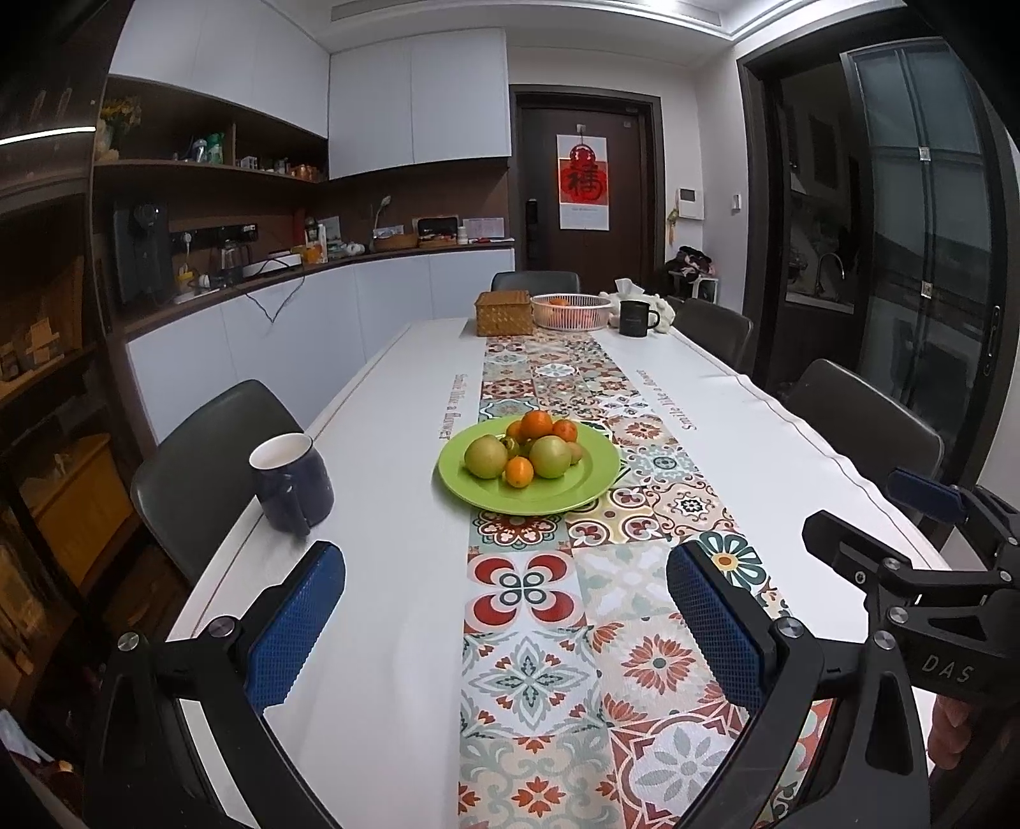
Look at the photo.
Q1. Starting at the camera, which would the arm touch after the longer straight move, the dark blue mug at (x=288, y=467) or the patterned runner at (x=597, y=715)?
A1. The dark blue mug

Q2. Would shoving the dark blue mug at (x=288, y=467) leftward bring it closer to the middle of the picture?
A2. No

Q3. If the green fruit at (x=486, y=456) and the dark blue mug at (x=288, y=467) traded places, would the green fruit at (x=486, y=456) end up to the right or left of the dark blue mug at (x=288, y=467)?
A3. Left

